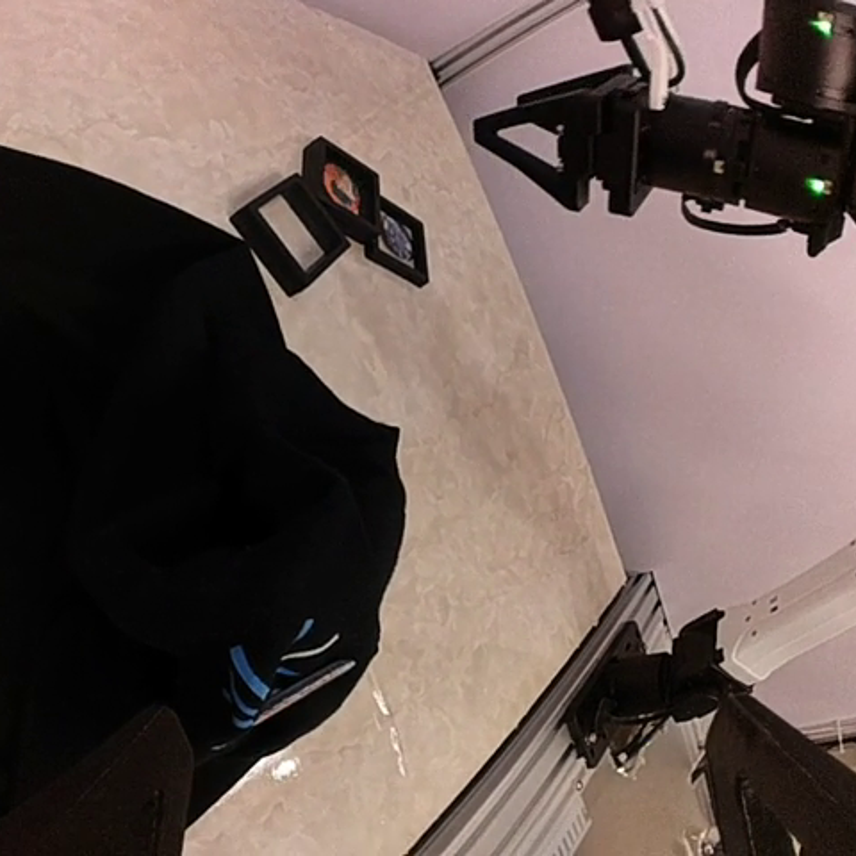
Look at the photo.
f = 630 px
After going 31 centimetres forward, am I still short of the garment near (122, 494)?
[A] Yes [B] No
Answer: B
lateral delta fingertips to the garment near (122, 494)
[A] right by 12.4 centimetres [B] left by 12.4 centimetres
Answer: B
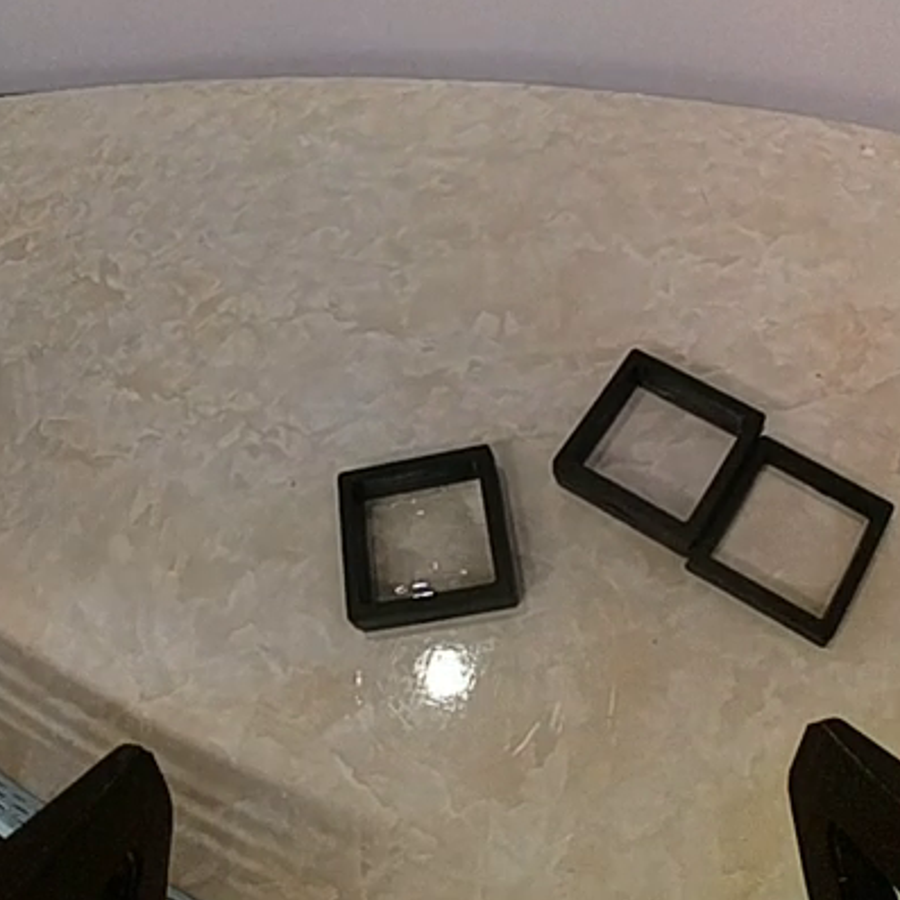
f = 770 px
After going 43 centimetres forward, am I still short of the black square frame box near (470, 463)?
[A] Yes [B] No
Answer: B
